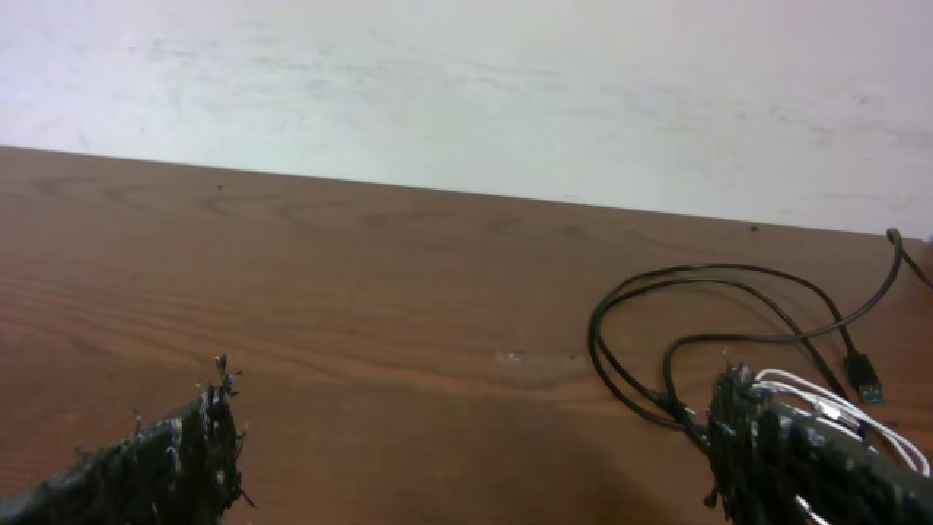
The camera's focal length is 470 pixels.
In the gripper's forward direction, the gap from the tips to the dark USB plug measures 0.21 m.
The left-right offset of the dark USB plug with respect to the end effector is 0.30 m right.
